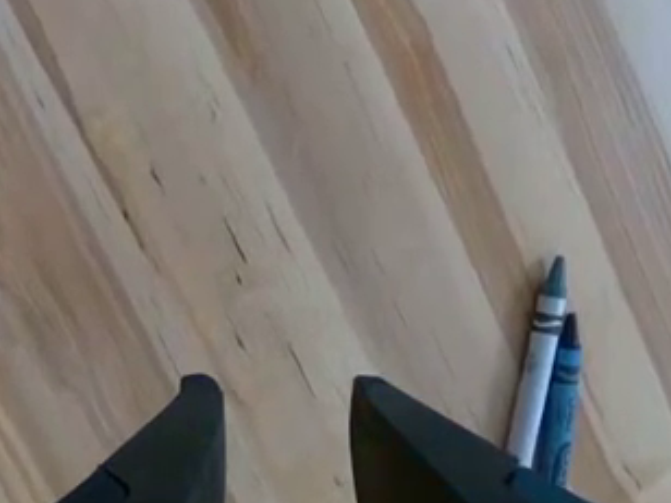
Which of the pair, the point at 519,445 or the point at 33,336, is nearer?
the point at 33,336

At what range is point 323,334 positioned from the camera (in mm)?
223

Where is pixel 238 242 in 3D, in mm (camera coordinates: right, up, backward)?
(-30, 3, -213)

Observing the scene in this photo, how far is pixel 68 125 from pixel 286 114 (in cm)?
6.4

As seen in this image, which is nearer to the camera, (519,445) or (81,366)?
(81,366)

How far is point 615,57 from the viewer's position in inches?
9.58

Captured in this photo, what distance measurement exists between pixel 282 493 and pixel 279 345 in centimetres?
4.9

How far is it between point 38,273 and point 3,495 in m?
0.069

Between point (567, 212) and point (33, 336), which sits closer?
point (33, 336)

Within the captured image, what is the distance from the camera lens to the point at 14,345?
0.195 m

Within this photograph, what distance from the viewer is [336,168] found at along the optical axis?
0.721ft

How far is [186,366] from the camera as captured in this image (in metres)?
0.211

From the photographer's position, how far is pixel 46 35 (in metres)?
0.192

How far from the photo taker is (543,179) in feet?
0.787

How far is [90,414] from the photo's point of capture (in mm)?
203

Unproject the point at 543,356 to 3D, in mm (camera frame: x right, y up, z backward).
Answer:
(66, -34, -237)

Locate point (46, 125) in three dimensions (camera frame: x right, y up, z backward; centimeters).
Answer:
(-8.3, 3.6, -19.4)

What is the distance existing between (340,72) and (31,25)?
0.091 metres

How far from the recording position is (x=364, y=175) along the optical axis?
0.222 metres

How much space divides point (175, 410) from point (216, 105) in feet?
0.451

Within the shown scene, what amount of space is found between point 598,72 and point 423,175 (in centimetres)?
6.7
